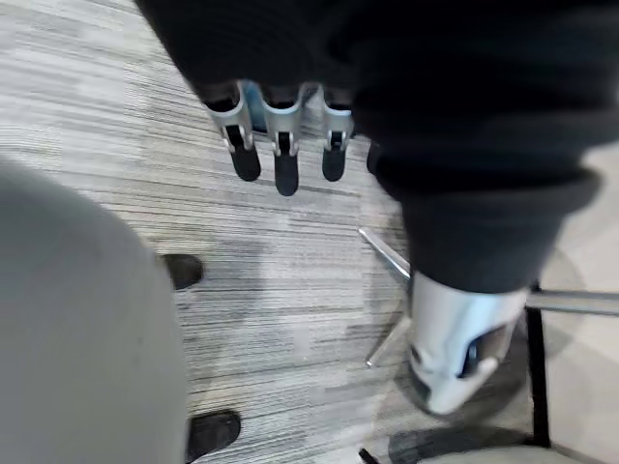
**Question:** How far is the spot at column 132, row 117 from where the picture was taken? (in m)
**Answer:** about 0.522 meters

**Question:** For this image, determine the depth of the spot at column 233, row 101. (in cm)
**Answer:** about 11.5 centimeters

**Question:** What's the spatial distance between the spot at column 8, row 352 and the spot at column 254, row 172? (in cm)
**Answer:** about 13.0 centimeters

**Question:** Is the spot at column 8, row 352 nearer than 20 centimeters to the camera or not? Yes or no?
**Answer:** yes

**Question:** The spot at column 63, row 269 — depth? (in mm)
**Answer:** about 136 millimeters

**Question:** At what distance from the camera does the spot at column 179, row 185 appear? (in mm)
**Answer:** about 542 millimeters

